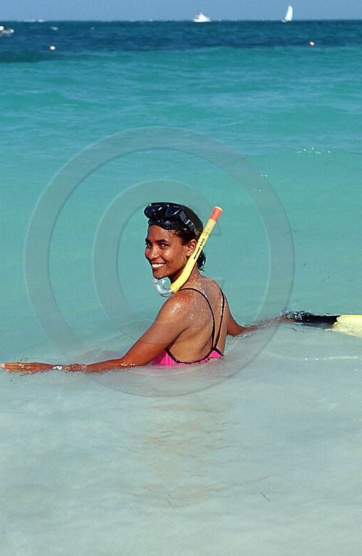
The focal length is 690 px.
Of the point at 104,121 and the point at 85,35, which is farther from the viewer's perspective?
the point at 85,35

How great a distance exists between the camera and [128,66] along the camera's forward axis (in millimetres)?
22215

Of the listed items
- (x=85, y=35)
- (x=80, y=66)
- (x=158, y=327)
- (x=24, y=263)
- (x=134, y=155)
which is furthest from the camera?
(x=85, y=35)

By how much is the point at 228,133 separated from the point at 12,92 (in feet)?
21.2

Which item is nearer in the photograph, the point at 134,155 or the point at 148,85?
the point at 134,155

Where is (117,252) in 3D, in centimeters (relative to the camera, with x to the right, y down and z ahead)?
(-66, -26, 711)

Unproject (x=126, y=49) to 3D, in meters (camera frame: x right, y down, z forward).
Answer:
(-2.62, -11.13, 32.86)

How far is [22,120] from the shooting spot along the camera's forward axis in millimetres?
13514

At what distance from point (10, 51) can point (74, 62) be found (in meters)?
9.47

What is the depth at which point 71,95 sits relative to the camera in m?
16.3

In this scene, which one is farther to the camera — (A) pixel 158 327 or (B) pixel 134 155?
(B) pixel 134 155

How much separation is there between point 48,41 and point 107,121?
3418 centimetres

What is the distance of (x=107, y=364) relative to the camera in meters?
3.84

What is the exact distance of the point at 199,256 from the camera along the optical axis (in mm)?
3896

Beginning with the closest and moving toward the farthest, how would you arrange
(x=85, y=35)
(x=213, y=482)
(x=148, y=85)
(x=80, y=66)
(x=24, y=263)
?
(x=213, y=482)
(x=24, y=263)
(x=148, y=85)
(x=80, y=66)
(x=85, y=35)

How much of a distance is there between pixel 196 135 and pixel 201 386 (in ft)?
31.1

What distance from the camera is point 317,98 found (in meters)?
16.0

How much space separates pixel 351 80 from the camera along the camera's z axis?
1907 cm

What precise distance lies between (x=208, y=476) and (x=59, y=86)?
16.2m

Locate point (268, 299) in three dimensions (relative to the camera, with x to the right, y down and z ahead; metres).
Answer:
(0.74, 0.18, 5.85)

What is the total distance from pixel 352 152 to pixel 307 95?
5996 millimetres

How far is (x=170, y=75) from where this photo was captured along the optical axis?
20.0m

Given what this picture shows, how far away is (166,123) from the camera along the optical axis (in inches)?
539
